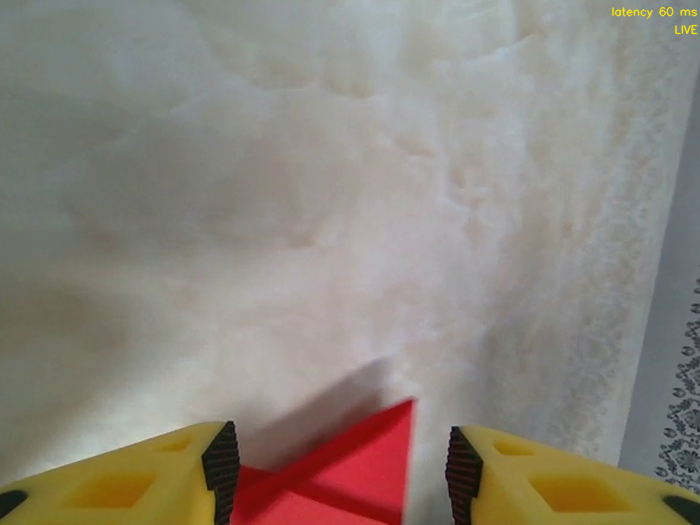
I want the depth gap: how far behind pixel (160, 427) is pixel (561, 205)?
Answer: 18.1 centimeters
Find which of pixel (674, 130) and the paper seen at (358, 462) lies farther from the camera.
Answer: pixel (674, 130)
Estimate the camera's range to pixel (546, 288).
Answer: 29.5 centimeters
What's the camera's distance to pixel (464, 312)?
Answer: 21.6 centimeters
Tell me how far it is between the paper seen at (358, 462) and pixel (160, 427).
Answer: 6.3 centimeters
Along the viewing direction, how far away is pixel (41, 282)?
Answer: 8.5 centimeters
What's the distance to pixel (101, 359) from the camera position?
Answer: 9.6 centimeters
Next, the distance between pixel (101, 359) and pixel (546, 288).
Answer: 26.6 centimeters
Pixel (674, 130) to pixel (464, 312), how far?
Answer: 46.7 centimeters
